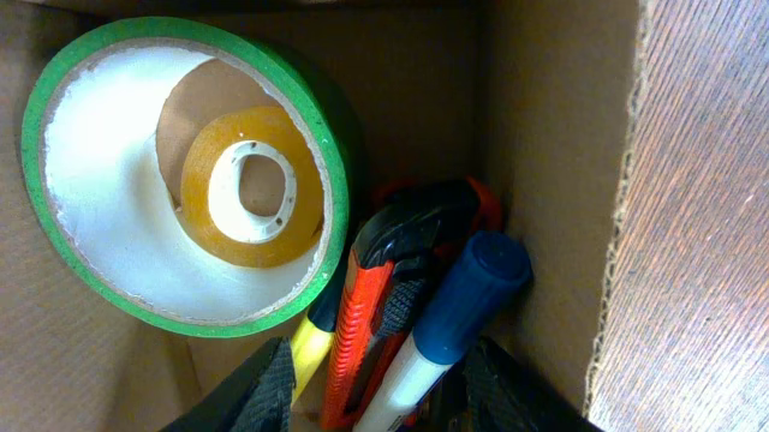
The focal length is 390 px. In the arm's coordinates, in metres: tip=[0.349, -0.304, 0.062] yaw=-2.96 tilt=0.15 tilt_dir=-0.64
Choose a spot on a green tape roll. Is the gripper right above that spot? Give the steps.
Green tape roll: pixel (105, 83)
Where the gripper would land: (387, 320)
Offset right in the picture ~ -0.085 m
Offset up in the picture ~ 0.062 m
Picture right, in the arm's axes = (cos(yaw), sin(yaw)) = (cos(-2.96), sin(-2.96)) = (-0.984, -0.181)
Picture up, in the arm's axes = (-sin(yaw), cos(yaw)) = (0.181, -0.984)
Move = offset right * picture right + offset up * picture up = -0.085 * (-0.984, -0.181) + 0.062 * (0.181, -0.984) = (0.095, -0.046) m
New position = tip + move = (0.349, -0.304) + (0.095, -0.046) = (0.444, -0.350) m
Distance to move = sqrt(0.095**2 + (-0.046)**2) = 0.106 m
Lined up (within 0.02 m)? 0.106 >= 0.02, so no
